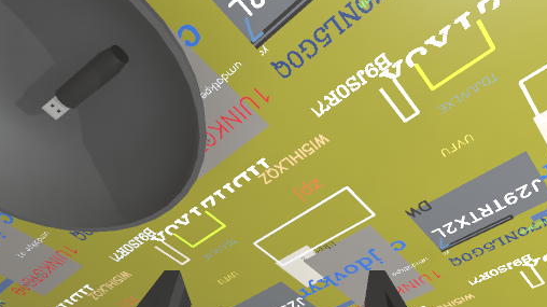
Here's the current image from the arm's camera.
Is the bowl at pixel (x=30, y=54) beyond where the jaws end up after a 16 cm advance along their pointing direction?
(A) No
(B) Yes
(A) No
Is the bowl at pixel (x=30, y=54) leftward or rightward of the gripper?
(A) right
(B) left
(B) left
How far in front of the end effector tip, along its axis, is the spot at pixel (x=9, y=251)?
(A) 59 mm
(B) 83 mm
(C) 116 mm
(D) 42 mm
(C) 116 mm
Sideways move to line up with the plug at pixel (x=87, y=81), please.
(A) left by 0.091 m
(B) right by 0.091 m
(A) left by 0.091 m
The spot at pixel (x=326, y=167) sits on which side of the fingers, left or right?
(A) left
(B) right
(B) right
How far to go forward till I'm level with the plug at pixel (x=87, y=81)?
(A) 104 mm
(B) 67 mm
(A) 104 mm
